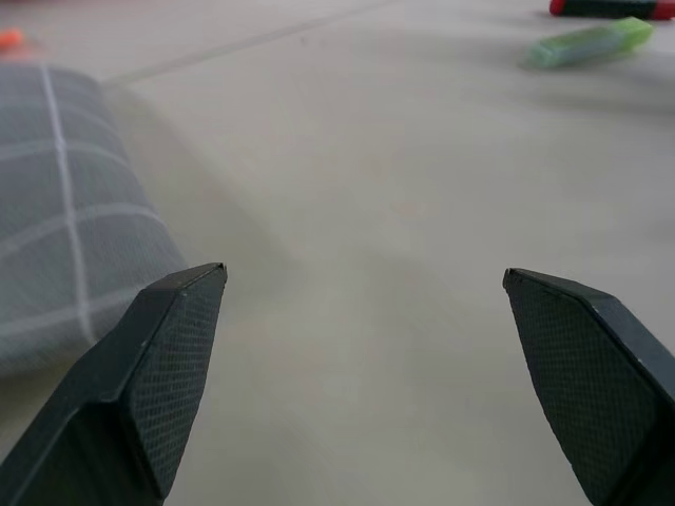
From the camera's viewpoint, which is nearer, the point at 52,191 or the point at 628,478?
the point at 628,478

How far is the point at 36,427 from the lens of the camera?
0.176 feet

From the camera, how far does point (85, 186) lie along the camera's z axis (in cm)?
15.1

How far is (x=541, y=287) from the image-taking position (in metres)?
0.09

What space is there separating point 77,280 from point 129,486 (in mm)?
82

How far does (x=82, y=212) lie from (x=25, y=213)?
0.02 metres

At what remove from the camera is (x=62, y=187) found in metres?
0.15

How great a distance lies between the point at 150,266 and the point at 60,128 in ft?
0.29

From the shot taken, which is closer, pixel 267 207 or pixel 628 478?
pixel 628 478

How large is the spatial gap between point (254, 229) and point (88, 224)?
68 millimetres

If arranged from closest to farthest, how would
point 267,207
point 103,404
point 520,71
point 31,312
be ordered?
1. point 103,404
2. point 31,312
3. point 267,207
4. point 520,71

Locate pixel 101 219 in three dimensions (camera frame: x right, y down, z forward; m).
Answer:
(-0.080, -0.012, 0.141)

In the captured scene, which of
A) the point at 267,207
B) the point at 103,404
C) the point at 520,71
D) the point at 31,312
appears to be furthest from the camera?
the point at 520,71

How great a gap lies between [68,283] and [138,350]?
81 mm

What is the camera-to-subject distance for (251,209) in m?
0.20

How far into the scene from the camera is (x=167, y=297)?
72mm

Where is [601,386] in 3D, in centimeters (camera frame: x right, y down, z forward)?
(4.2, 2.1, 6.5)

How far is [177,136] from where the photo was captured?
0.830ft

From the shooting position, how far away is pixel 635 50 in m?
0.33

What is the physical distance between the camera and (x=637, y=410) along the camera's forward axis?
0.193 feet

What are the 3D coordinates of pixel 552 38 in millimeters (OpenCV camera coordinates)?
(160, -161, 306)

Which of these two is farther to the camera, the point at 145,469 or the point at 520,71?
the point at 520,71

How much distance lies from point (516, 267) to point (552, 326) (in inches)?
3.17
